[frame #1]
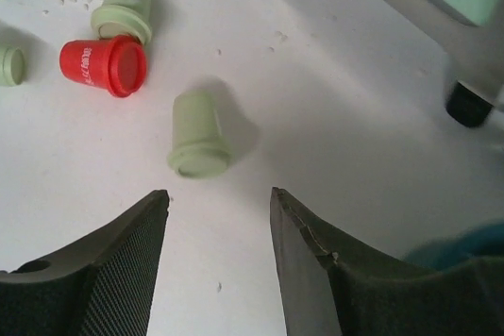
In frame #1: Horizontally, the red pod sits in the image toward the left.
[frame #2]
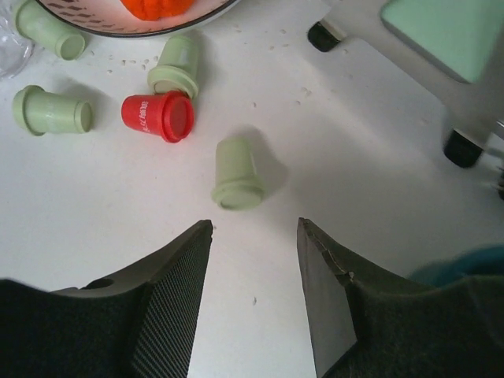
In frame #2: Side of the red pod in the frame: left.
